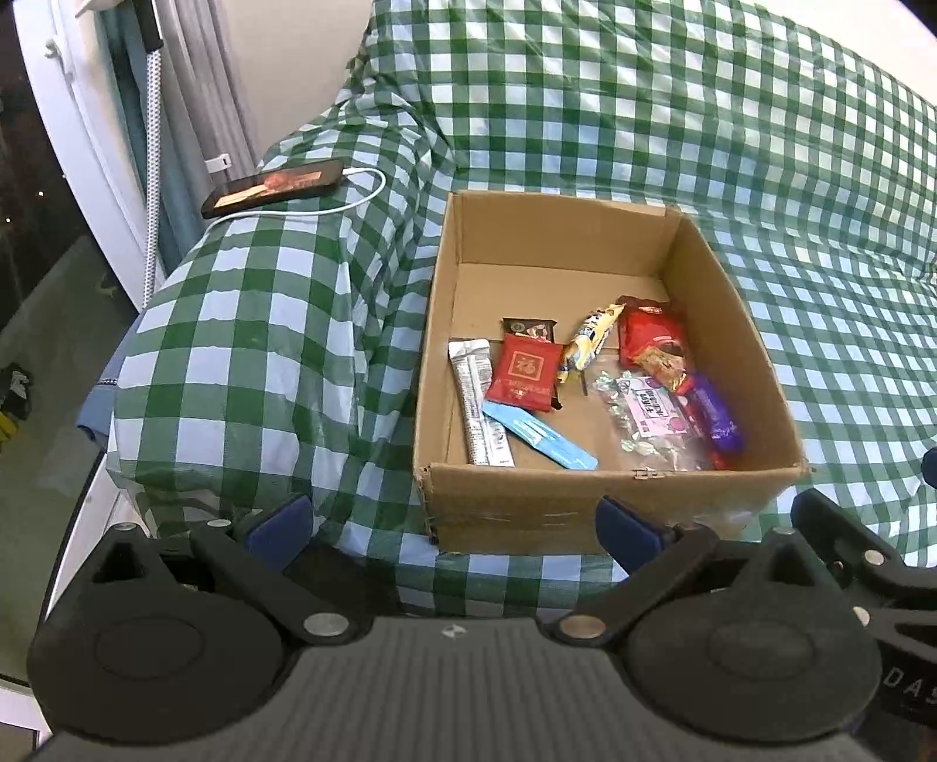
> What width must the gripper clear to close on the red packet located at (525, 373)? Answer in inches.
2.2 inches
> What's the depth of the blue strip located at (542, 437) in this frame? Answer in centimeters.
The camera is 36.5 centimeters from the blue strip located at (542, 437).
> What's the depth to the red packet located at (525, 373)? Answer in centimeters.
Roughly 39.0 centimeters from the viewpoint.
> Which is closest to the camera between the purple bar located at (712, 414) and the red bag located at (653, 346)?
The nearer one is the purple bar.
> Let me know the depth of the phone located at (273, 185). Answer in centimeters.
Somewhere near 40.7 centimeters.
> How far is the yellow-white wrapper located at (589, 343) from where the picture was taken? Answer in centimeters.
Approximately 41.2 centimeters.
